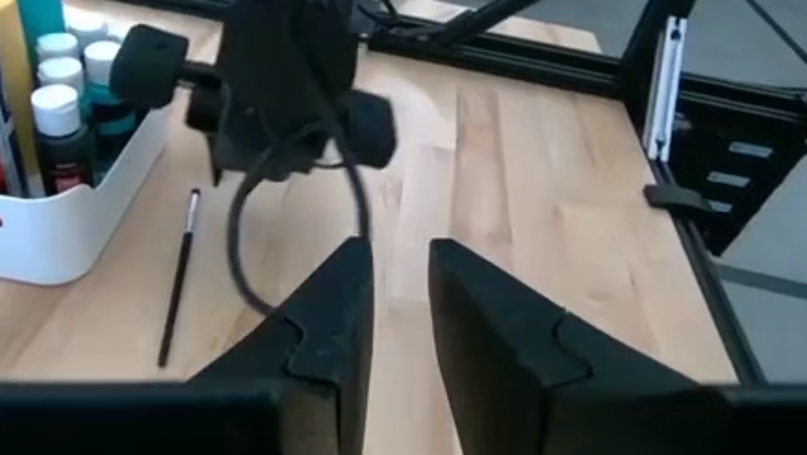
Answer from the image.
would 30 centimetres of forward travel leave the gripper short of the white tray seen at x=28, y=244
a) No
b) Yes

a)

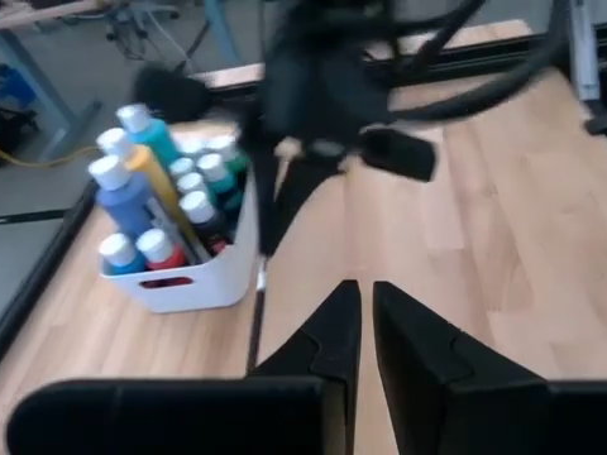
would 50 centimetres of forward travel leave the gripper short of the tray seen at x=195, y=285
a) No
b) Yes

a)

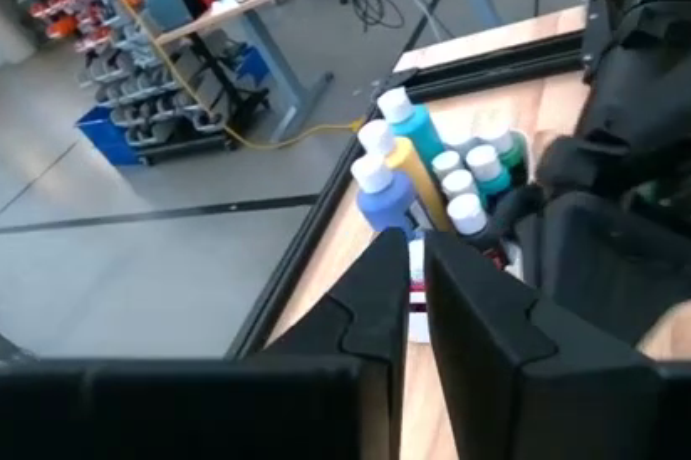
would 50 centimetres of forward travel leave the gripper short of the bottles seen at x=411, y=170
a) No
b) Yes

a)

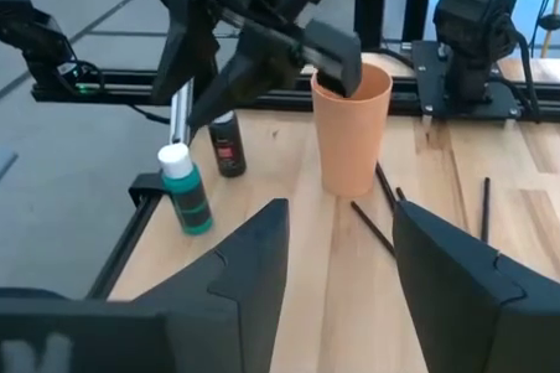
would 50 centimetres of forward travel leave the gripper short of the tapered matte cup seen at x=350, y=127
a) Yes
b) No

b)

